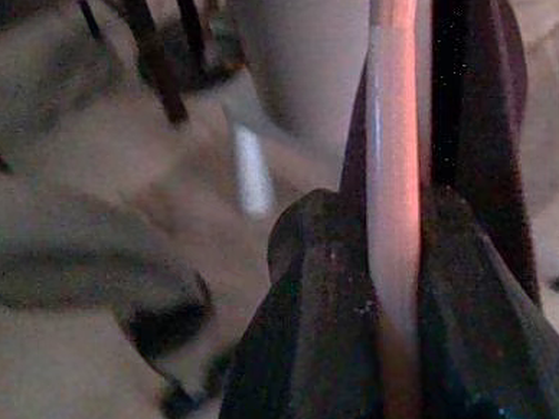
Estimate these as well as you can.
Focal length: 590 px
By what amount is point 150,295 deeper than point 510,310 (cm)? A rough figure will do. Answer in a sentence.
Behind point 510,310, at a greater camera distance, sits point 150,295, by 52 centimetres.
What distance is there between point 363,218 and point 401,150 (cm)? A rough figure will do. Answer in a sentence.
Measured point to point, point 363,218 and point 401,150 are 1 centimetre apart.
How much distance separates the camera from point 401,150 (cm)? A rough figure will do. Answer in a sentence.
Point 401,150 is at a depth of 7 centimetres.
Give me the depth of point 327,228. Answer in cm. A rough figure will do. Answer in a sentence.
Measured from the camera, point 327,228 is 8 centimetres away.
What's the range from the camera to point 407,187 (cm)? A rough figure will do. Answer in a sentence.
The distance from the camera to point 407,187 is 7 centimetres.
